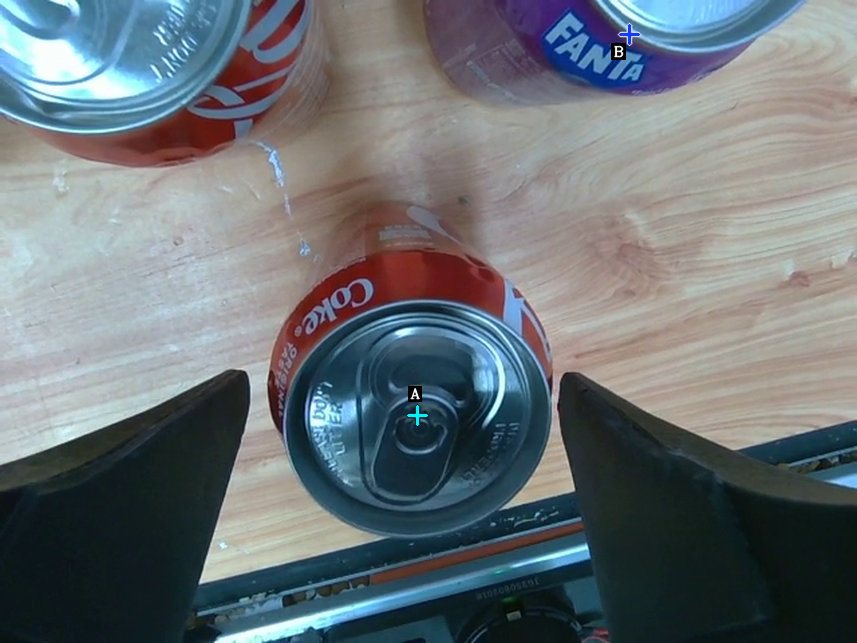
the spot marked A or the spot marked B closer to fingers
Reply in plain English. the spot marked A
